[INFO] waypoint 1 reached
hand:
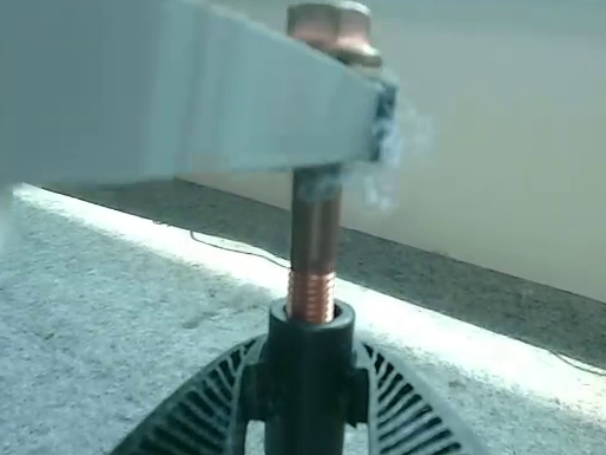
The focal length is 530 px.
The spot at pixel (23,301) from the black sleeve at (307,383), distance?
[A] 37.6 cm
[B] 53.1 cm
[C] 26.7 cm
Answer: A
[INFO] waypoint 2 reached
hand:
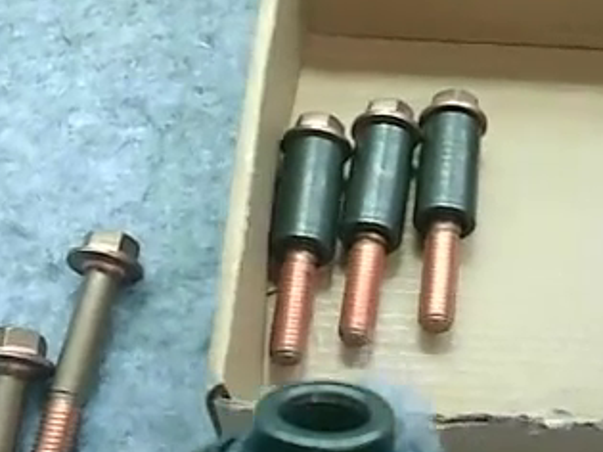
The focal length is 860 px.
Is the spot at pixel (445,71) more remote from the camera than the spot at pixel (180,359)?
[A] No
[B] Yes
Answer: B
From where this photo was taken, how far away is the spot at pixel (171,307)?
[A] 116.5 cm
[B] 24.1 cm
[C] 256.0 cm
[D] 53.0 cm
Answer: B
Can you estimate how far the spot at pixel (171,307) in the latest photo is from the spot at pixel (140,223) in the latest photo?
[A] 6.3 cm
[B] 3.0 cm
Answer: B
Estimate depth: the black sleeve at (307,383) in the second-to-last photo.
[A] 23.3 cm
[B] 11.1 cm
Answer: B
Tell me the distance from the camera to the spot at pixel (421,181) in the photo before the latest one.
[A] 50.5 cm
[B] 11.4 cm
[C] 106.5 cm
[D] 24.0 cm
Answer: A
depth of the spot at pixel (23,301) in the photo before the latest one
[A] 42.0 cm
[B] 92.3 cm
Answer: A
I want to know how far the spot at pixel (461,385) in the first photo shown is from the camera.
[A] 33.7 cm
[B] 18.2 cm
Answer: A
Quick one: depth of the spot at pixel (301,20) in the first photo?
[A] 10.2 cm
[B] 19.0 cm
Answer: A
